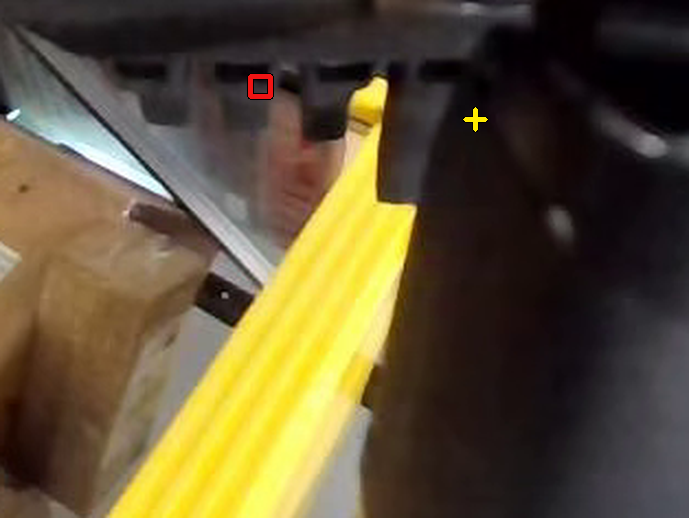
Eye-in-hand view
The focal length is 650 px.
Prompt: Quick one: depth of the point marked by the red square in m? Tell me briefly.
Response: The camera is 0.095 m from the point marked by the red square.

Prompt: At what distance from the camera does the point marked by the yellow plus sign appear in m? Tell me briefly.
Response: Estimated at 0.050 m.

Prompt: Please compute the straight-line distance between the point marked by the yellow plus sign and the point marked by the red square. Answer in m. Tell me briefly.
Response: The distance is about 0.052 m.

